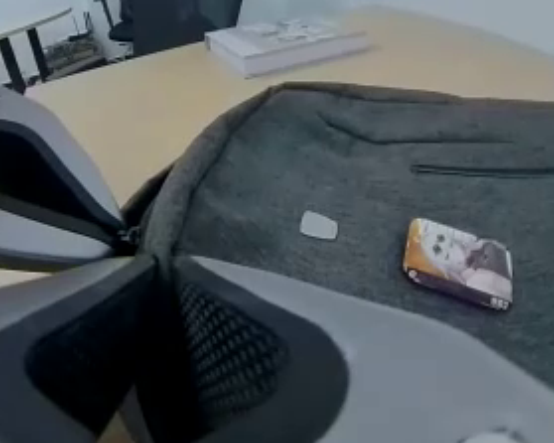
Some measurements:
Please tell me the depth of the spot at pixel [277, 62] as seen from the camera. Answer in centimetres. 42.7
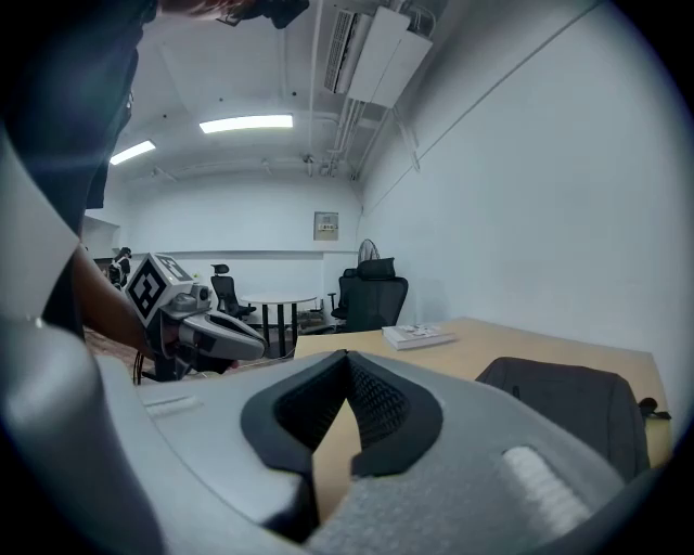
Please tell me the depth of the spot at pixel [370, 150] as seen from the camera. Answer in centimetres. 217.4
